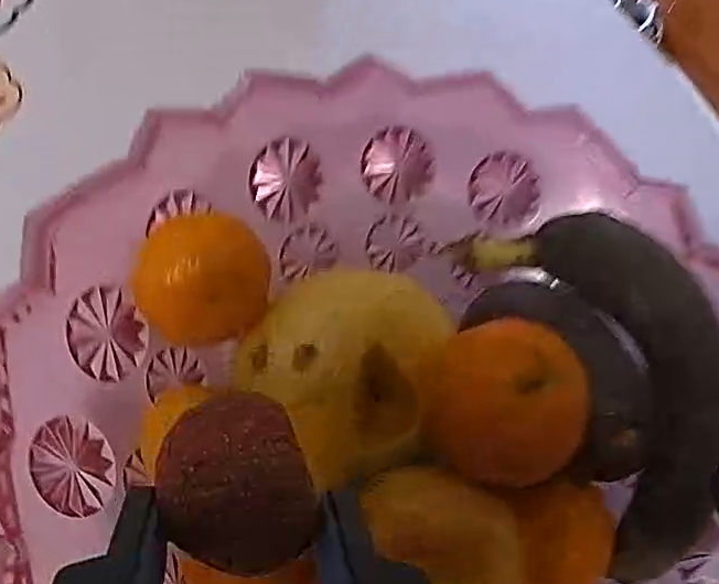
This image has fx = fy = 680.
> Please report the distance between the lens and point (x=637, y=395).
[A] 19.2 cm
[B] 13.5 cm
A
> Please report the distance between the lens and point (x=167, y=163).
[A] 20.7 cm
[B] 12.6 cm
A
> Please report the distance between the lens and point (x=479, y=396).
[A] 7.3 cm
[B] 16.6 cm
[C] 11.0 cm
B
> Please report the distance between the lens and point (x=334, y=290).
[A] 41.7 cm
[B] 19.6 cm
B
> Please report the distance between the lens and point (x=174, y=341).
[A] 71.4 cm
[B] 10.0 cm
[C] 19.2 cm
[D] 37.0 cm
C
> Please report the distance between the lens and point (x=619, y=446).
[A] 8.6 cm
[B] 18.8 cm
B
